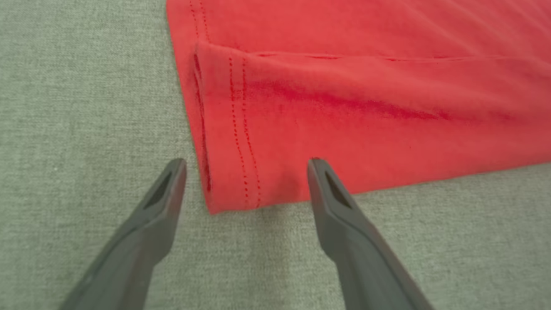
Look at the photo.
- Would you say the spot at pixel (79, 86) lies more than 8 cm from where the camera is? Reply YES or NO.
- YES
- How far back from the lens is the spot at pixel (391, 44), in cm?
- About 17.7 cm
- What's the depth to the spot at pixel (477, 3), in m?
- About 0.227 m
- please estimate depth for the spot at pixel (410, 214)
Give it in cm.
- About 14.1 cm
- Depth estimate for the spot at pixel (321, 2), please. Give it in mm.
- About 171 mm
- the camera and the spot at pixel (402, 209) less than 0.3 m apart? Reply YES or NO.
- YES
